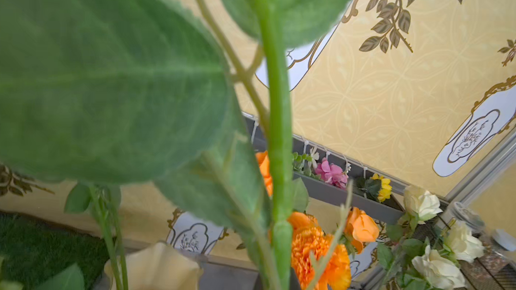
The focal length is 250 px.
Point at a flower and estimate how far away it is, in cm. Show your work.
Position in the image: (435, 268)
Opposite edges: (428, 282), (450, 261)
Apparent span = √((450 - 428)² + (282 - 261)²) = 30 px
True span ≈ 5.2 cm
Distance = focal length · true span / apparent span = 250 · 5.2 / 30 = 43.3 cm
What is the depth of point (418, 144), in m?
0.637
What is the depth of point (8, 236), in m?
0.480
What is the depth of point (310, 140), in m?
0.575
